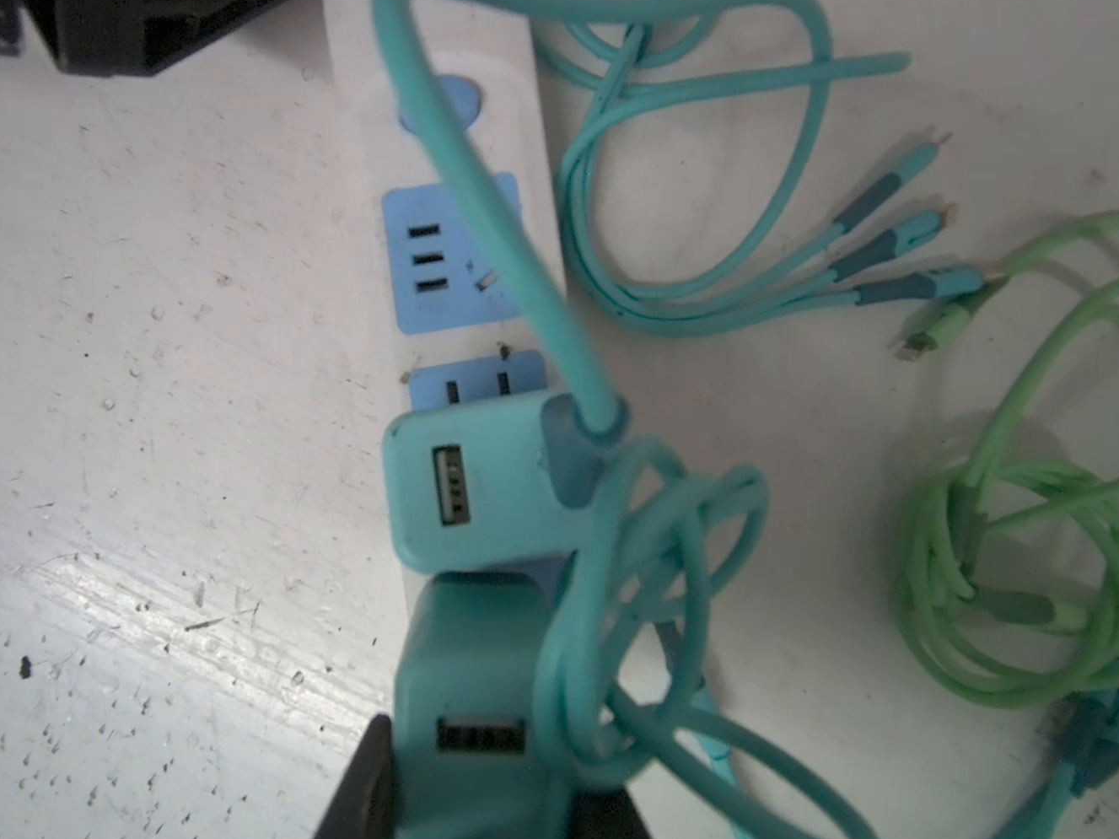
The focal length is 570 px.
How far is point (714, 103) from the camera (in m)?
0.169
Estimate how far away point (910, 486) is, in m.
0.169
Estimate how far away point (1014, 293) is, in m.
0.170
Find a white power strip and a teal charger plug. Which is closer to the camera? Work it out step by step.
White power strip: pixel (463, 353), depth ≈ 13.7 cm
Teal charger plug: pixel (486, 799), depth ≈ 6.9 cm
Comparison: 6.9 < 13.7
Closer: teal charger plug
